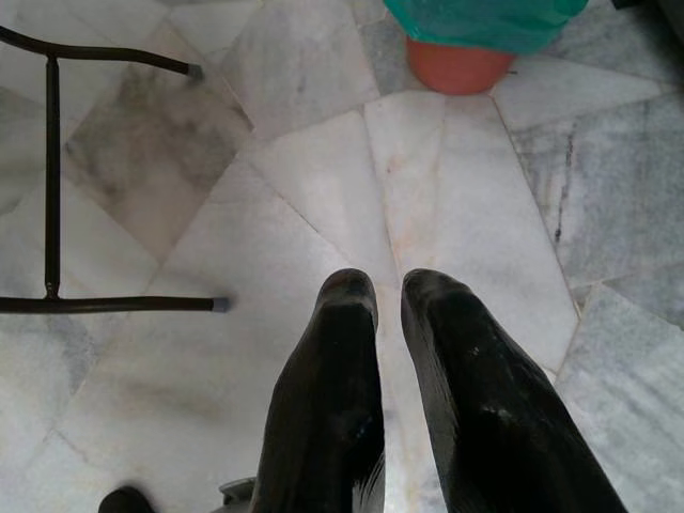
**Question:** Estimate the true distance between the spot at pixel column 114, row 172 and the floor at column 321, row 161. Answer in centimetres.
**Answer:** ~39.3 centimeters.

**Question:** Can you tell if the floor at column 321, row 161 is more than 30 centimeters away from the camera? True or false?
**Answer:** True.

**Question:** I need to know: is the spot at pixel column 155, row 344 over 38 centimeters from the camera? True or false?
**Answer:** True.

